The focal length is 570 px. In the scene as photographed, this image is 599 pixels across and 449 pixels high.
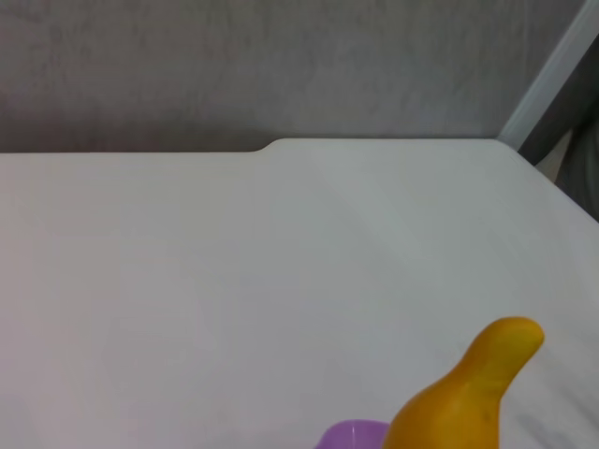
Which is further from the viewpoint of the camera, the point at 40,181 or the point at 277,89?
the point at 277,89

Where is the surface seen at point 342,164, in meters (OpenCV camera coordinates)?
(0.050, -0.065, 0.587)

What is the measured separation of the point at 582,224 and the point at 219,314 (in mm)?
491

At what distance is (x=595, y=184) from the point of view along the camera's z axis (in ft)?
2.730

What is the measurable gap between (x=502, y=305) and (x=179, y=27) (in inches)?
13.99

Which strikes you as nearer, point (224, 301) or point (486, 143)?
point (224, 301)

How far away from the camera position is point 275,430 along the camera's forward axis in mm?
328

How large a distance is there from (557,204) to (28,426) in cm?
61.8

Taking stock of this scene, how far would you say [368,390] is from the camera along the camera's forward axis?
37.4 centimetres

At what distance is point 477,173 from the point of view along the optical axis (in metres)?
0.682

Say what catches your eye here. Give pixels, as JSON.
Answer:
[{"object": "plate", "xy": [352, 435]}]

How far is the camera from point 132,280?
1.232ft

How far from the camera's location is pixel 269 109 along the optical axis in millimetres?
557

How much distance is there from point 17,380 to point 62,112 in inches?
9.64

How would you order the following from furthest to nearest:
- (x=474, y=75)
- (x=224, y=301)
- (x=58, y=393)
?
1. (x=474, y=75)
2. (x=224, y=301)
3. (x=58, y=393)

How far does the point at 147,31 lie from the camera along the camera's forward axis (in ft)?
1.462

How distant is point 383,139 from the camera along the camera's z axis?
2.174 ft

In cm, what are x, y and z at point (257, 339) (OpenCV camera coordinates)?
(-2.3, 7.4, 37.4)
